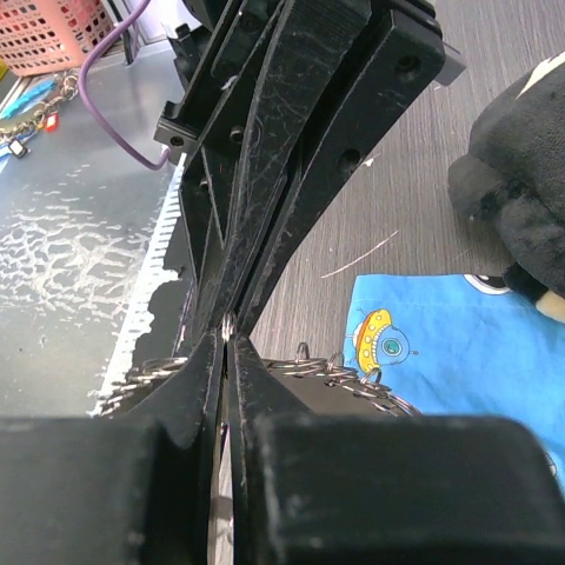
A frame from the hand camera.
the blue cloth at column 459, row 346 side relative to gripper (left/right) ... right
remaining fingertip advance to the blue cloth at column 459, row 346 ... 4 in
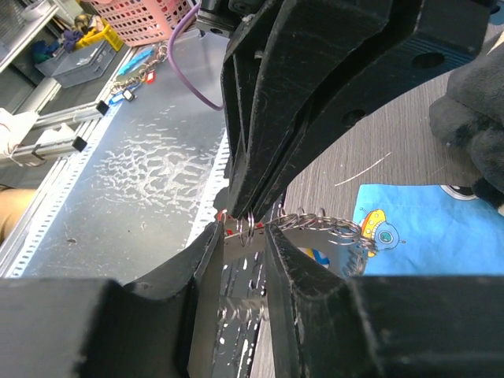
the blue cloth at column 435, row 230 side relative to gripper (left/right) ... right
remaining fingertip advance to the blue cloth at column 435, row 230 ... 3 in
